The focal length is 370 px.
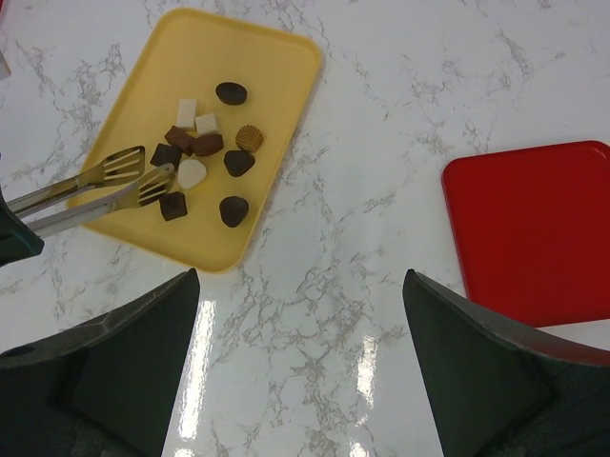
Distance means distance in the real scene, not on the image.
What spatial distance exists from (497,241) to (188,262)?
32.8 centimetres

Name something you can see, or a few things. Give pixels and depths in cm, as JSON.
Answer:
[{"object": "chocolate", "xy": [238, 163], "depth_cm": 41.4}]

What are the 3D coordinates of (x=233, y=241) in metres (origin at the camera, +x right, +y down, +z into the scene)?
(-0.077, 0.013, 0.407)

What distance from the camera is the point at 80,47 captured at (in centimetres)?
48.8

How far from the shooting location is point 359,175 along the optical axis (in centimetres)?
41.8

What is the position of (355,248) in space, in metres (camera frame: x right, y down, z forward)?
(0.055, 0.021, 0.399)

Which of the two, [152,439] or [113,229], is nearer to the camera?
[152,439]

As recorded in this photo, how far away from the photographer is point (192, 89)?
45.7 centimetres

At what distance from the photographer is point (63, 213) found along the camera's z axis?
0.329 m

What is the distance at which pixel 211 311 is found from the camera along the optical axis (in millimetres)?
393

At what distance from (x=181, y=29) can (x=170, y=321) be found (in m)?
0.477

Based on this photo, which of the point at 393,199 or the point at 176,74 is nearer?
the point at 393,199

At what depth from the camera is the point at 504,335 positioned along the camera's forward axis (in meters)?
0.082

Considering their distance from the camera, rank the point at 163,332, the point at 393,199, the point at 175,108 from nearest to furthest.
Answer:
the point at 163,332 → the point at 393,199 → the point at 175,108

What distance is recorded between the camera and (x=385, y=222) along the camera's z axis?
40.4 centimetres

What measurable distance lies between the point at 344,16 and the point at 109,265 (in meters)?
0.417

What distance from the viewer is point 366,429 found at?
35.6cm

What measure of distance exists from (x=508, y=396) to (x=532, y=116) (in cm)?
44.5
